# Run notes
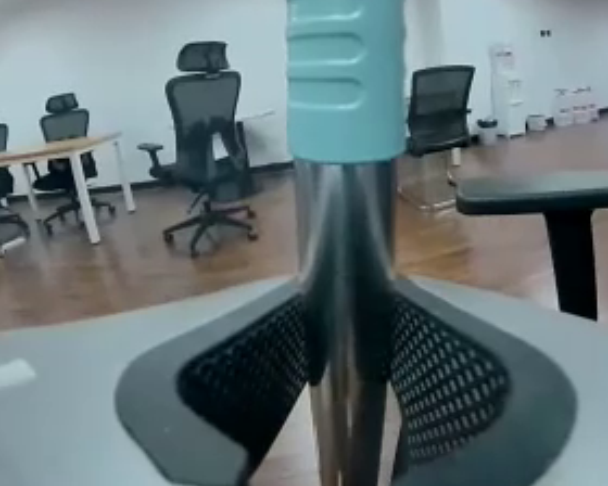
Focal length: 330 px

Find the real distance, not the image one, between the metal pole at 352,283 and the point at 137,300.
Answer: ~6.2 feet
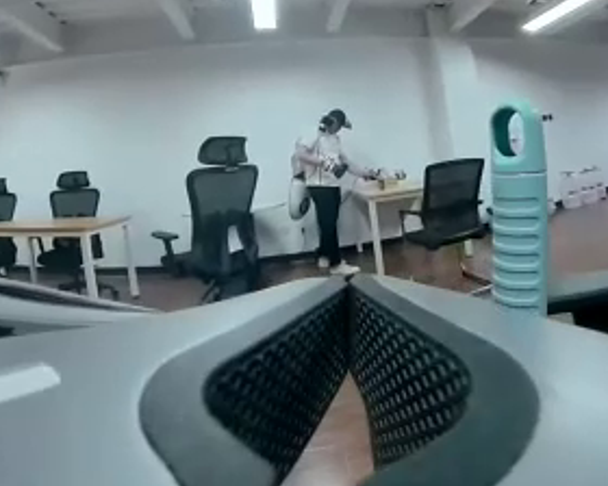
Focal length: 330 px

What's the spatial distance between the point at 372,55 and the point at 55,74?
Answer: About 12.9 feet apart.
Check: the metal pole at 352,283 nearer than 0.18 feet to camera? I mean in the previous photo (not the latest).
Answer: No.
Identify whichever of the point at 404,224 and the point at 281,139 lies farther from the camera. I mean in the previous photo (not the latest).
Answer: The point at 281,139, it's more distant.
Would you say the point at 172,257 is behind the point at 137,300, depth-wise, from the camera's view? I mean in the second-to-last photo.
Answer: Yes.
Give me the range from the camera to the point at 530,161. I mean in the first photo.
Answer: It's 8.5 feet away.
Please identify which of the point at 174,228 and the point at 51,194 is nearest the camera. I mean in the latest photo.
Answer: Closer: the point at 51,194
